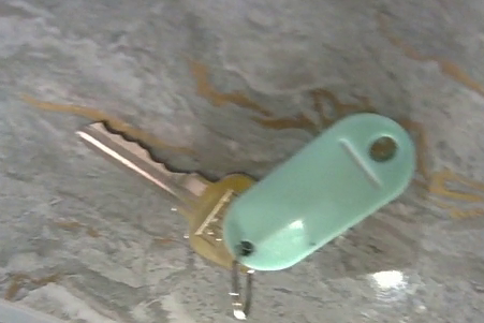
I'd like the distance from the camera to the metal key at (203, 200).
10.2 cm.
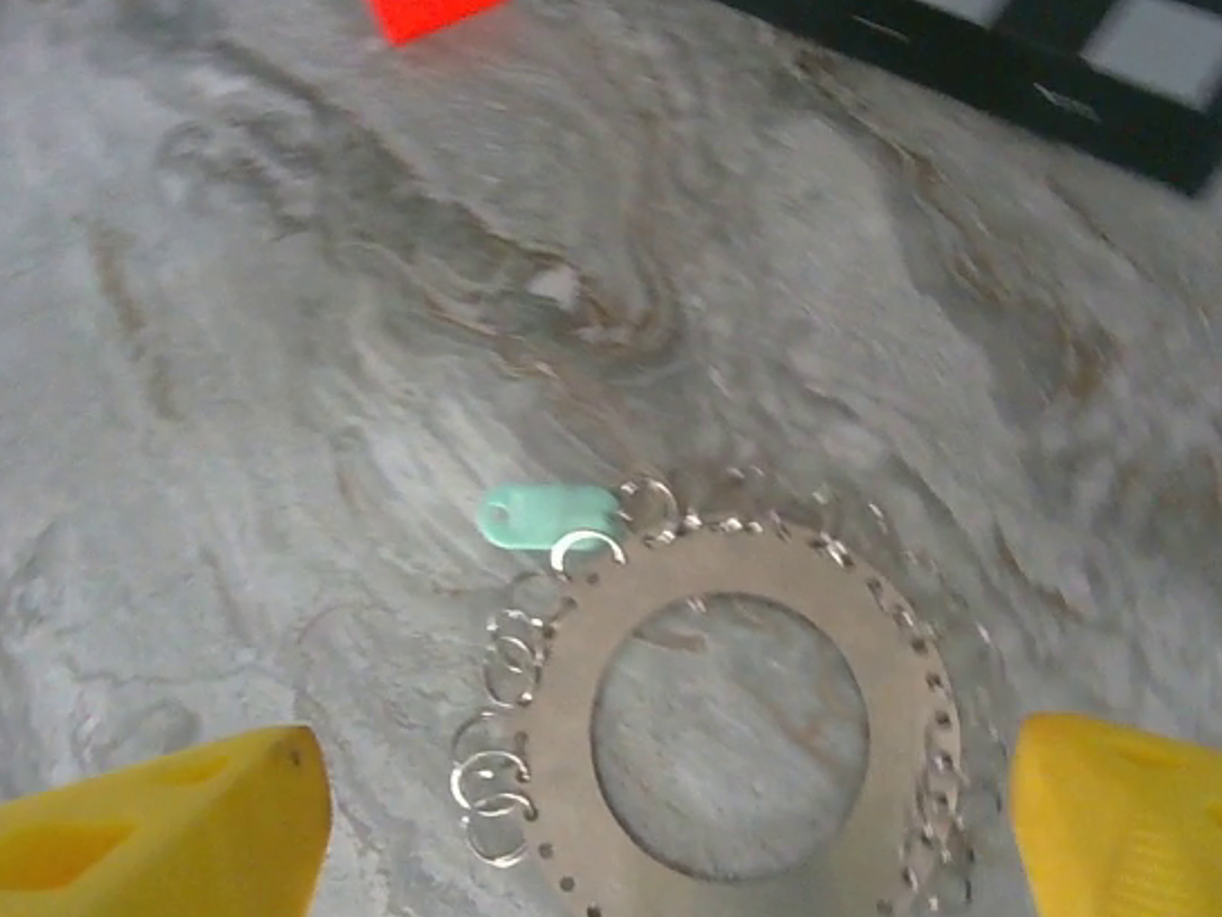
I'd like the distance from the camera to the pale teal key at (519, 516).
29.4 cm.
